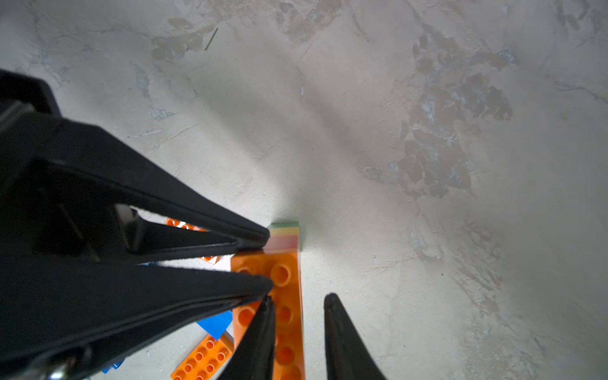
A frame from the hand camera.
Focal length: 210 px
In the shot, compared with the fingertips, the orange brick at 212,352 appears lower.
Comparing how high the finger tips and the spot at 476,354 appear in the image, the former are higher.
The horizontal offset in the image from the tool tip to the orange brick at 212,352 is 95 millimetres left.
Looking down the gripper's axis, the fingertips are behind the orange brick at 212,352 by 67 millimetres.
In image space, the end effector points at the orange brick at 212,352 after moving down.
